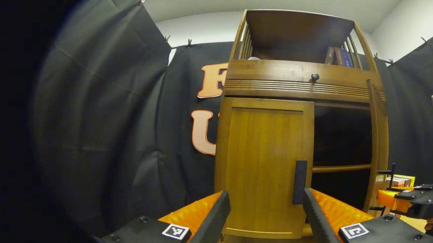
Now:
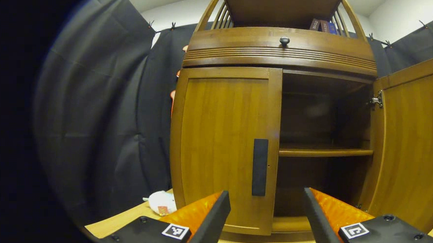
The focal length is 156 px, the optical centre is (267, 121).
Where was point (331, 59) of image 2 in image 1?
[351, 92]
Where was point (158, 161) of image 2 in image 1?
[177, 176]
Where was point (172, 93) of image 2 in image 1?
[196, 114]
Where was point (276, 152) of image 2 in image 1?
[310, 170]
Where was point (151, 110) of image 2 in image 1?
[170, 128]
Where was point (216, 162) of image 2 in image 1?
[260, 180]
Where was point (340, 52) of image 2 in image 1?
[357, 85]
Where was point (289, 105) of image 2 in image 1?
hidden
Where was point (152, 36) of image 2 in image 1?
[168, 52]
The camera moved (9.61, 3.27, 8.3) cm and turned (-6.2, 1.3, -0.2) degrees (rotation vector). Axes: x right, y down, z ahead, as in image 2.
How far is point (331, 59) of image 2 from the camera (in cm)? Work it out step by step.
Same point in image 1: (351, 92)
Lens distortion: too large to triangulate
Depth ≈ 37.4 cm
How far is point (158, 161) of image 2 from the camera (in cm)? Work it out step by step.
Same point in image 1: (177, 176)
Lens distortion: too large to triangulate
Depth ≈ 90.1 cm
